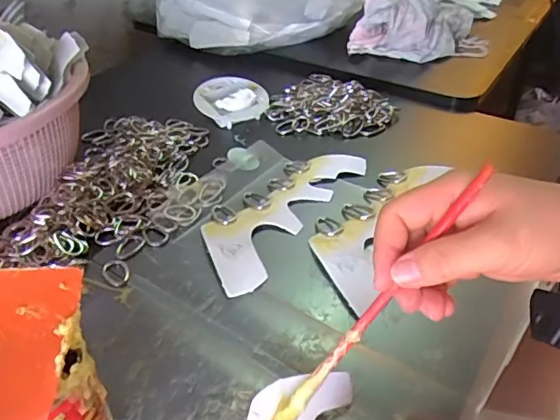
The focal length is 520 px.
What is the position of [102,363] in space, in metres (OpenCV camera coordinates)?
(-0.120, 0.104, 0.353)

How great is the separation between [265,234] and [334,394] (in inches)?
6.54

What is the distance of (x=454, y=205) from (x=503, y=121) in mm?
408

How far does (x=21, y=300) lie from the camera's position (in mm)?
296

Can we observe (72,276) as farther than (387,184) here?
No

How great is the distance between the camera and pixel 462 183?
0.873 ft

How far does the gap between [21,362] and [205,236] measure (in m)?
0.20

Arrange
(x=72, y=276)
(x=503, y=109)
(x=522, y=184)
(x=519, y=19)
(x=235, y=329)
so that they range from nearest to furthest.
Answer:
(x=522, y=184), (x=72, y=276), (x=235, y=329), (x=519, y=19), (x=503, y=109)

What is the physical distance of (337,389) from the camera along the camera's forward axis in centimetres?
31.9

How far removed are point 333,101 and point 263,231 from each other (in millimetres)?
237

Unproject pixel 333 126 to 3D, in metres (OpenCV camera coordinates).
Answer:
(0.061, -0.097, 0.598)

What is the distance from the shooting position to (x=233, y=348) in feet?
1.17

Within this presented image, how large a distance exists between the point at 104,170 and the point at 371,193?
0.830 ft

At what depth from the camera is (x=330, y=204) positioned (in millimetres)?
487

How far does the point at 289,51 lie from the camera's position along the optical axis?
0.76 metres

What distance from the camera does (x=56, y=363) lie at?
0.26 m

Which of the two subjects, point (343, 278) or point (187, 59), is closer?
point (343, 278)

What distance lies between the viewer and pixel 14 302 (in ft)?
0.97

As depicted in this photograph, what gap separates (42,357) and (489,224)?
235 millimetres

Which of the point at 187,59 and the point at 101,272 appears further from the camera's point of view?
the point at 187,59

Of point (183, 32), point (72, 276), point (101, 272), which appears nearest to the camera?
point (72, 276)

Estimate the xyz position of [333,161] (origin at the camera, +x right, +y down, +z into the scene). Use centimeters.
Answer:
(5.4, -4.9, 53.0)

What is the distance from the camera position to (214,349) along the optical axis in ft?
1.17
